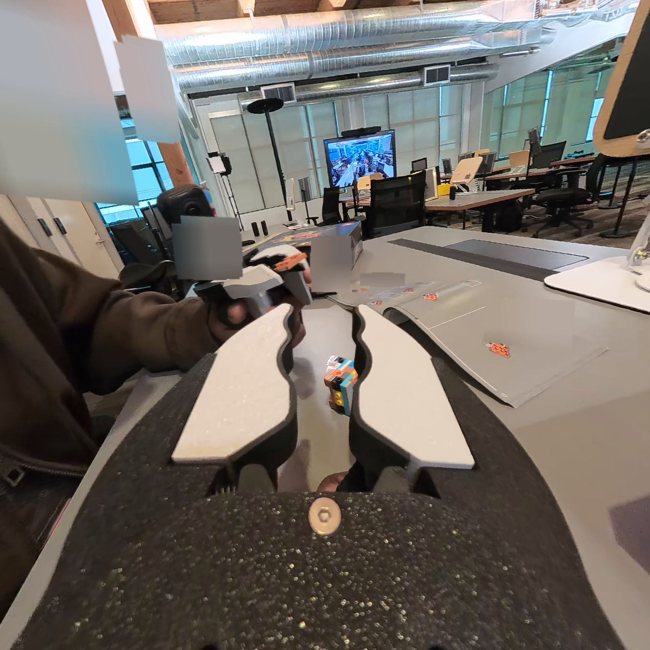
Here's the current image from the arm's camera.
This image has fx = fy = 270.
Input: Next, the distance between the model near 340,381 and the surface at 514,170. (in centimetres)
Output: About 562 cm
Input: distance from camera to the model near 340,381? (in centimetres)
Output: About 22 cm
Input: In this picture, how far from the camera is the surface at 416,221? (in centimetres)
Output: About 241 cm
Input: How do the surface at 620,389 and the surface at 0,508 compare, which is closer to the camera?
Output: The surface at 0,508
Input: If I'm looking through this camera, how far away is the surface at 293,13? (in centimetres)
Output: About 407 cm
Input: What depth does the camera see the surface at 19,419 at? (in centimetres)
Output: About 22 cm
Input: quick check: the surface at 514,170 or the surface at 132,283 closer to cam?
Output: The surface at 132,283
